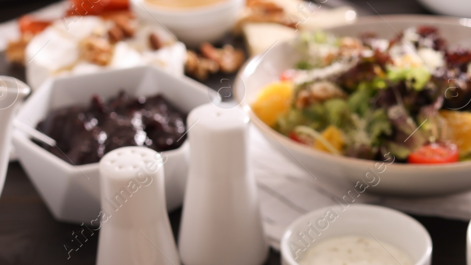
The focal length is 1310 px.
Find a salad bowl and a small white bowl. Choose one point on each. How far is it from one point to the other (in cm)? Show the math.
Salad bowl: pixel (424, 175), depth: about 79.9 cm
Small white bowl: pixel (85, 179), depth: about 79.4 cm
Difference across the image: about 20.7 cm
Depth difference = 79.9 - 79.4 = 0.5 cm
Straight-line distance = sqrt(difference across the image^2 + depth difference^2) = sqrt(20.7^2 + 0.5^2) = 20.7 cm
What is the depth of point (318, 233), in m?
0.787
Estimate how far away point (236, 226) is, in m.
0.782
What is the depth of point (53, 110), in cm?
85.6
